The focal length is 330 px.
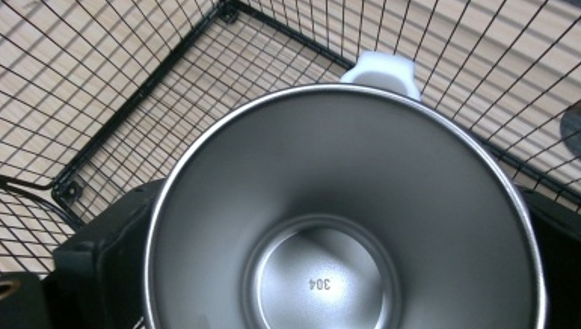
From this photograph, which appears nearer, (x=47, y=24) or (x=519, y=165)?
(x=519, y=165)

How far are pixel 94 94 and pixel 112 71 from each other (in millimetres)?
23

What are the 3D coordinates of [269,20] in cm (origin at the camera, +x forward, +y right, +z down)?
(25.7, -1.6, -11.2)

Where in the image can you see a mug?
(341,231)

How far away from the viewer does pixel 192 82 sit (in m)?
0.253

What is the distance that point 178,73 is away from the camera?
25.6cm

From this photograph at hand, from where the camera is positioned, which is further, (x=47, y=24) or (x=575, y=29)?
(x=47, y=24)

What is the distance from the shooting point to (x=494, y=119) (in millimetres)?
213

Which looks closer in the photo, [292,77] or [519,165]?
[519,165]

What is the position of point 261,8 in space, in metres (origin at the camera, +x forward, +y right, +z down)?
(0.263, -0.023, -0.124)

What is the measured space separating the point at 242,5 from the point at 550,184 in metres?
0.251

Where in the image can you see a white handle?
[381,71]

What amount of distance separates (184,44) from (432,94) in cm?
19.0

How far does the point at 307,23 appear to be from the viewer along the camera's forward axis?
0.839ft

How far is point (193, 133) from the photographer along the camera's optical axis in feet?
0.784

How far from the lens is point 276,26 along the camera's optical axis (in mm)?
254

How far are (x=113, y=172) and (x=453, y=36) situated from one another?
0.864 feet

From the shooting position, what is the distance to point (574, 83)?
0.214 metres

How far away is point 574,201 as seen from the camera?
0.621 feet
